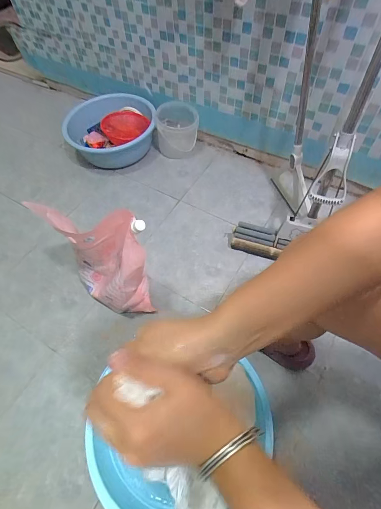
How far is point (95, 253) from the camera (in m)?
0.64
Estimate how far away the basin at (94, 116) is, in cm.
115.8
